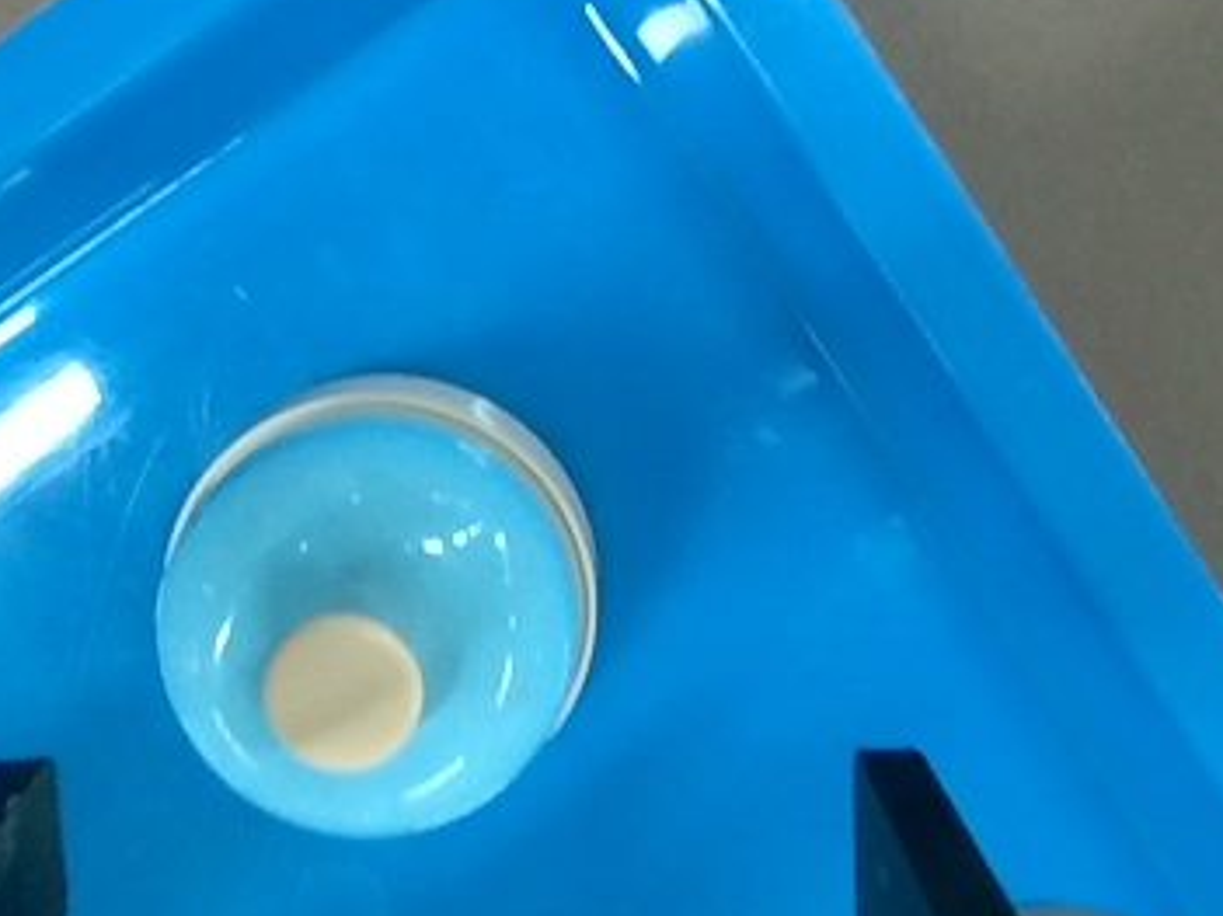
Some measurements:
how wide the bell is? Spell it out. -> Six centimetres
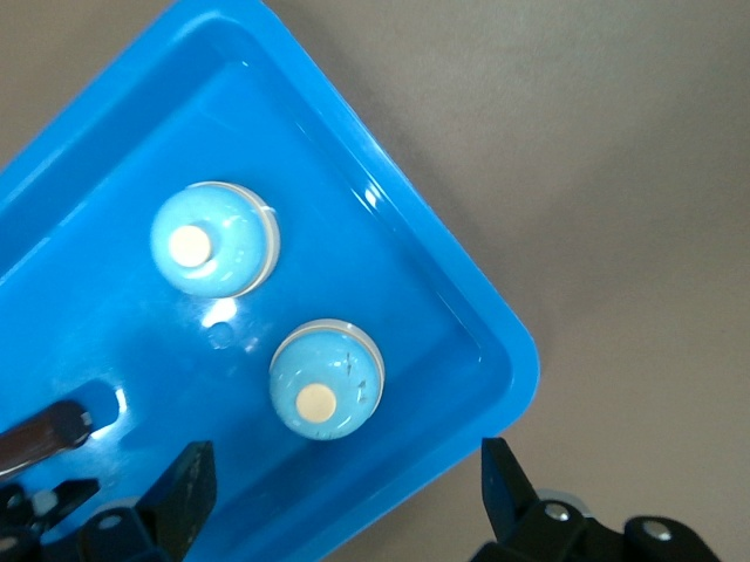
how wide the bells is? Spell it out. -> Six centimetres
